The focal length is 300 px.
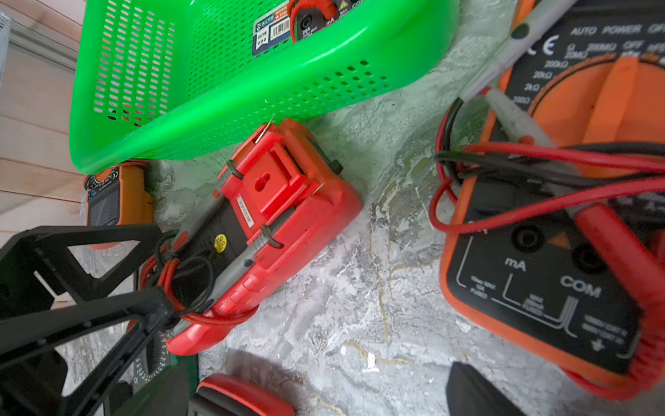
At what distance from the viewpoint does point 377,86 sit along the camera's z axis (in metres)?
0.183

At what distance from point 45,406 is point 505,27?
0.917ft

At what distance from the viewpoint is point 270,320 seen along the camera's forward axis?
0.237m

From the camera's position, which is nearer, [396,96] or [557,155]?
[557,155]

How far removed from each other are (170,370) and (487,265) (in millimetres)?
121

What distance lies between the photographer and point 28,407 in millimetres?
113

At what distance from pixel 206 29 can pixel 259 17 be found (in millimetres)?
97

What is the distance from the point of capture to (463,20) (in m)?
0.185

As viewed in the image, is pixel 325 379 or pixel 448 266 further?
pixel 325 379

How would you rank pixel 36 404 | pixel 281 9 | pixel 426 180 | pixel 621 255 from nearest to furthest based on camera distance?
pixel 621 255
pixel 36 404
pixel 426 180
pixel 281 9

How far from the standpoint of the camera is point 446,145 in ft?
0.474

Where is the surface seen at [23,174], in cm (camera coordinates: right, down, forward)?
(-56.0, -5.6, 51.4)

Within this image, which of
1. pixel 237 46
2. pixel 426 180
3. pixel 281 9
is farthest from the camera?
pixel 237 46

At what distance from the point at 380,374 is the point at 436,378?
3.3cm

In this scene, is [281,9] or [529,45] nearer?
[529,45]

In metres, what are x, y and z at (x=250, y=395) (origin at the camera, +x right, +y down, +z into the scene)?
(-0.058, 0.123, 0.205)

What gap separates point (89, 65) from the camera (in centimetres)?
30.7

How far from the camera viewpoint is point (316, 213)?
0.175m

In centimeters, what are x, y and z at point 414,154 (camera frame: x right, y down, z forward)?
(5.1, -3.1, 19.0)

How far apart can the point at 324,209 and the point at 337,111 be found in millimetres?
89

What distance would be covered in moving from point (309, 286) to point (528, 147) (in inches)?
6.35

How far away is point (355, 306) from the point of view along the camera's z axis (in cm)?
19.8

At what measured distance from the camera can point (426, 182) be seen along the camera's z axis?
0.602 ft
